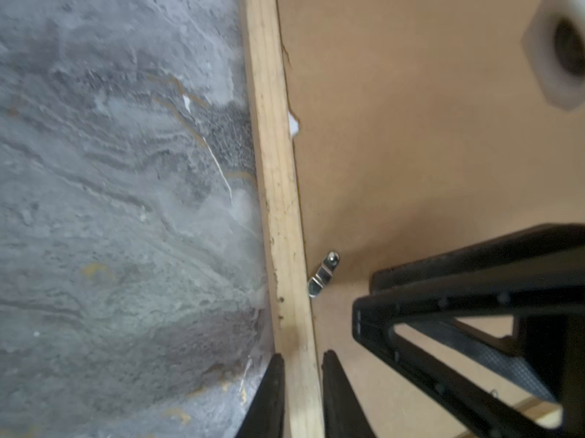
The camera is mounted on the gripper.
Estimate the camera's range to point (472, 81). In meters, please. The camera is 0.158 meters from point (472, 81).
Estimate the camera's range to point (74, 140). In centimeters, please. Estimated at 10.9 centimeters.
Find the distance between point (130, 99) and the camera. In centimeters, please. The depth is 11.6 centimeters.
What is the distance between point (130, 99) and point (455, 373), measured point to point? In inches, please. My estimate is 6.4 inches.
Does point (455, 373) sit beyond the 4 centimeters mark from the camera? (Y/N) Y
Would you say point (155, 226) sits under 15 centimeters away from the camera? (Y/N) Y
